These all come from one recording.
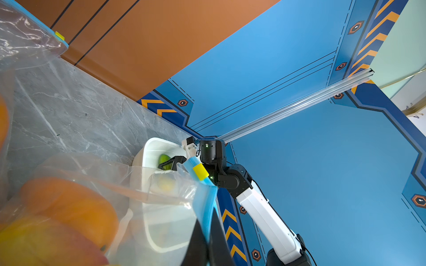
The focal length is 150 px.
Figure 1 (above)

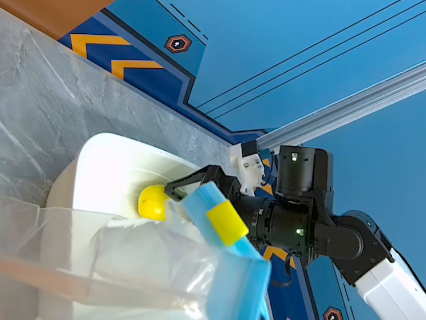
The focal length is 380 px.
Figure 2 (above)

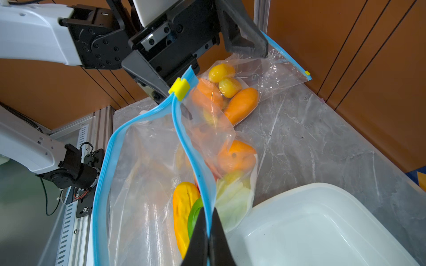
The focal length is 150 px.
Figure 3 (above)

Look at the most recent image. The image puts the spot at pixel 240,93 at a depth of 456 mm.
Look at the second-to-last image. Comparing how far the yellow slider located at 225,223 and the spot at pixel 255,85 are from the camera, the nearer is the yellow slider located at 225,223.
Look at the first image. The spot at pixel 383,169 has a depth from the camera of 628 mm.
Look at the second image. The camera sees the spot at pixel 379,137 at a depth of 893 mm.
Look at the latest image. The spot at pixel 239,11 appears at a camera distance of 142 mm.
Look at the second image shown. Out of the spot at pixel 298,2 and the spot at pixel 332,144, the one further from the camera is the spot at pixel 332,144.
